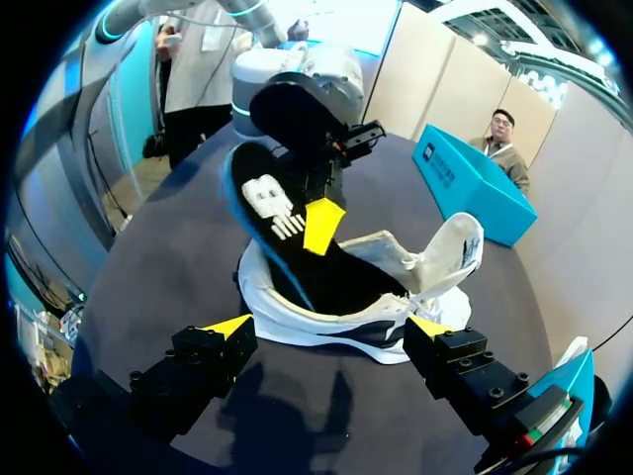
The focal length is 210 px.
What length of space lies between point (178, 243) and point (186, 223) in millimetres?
42

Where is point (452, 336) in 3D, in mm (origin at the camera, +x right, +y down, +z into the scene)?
(54, 41, 74)

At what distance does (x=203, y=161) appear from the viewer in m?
0.39

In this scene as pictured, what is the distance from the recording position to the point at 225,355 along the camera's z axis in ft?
0.22

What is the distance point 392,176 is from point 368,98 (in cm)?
154.7

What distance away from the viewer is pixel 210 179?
1.154 feet

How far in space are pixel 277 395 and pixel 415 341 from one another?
0.528ft

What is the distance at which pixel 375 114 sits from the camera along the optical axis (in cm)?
168.8

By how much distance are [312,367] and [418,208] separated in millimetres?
396

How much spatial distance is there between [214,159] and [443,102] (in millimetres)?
2223

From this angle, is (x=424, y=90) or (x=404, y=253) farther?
(x=424, y=90)

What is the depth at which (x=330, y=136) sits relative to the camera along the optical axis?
0.564 feet

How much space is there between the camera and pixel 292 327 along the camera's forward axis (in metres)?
0.18

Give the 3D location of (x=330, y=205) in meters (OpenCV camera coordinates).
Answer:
(0.000, -0.028, 0.154)

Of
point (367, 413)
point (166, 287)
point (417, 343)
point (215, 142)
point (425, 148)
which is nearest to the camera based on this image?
point (417, 343)

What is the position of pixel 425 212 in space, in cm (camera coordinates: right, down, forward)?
(21.9, -7.2, 44.1)

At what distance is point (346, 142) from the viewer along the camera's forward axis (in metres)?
0.17

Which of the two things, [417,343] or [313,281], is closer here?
[417,343]

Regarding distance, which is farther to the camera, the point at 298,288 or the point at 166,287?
the point at 166,287

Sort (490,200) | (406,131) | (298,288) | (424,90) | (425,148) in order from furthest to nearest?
1. (406,131)
2. (424,90)
3. (425,148)
4. (490,200)
5. (298,288)

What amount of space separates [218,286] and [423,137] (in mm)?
701

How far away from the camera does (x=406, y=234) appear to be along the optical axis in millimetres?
372

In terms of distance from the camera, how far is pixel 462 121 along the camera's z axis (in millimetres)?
1654
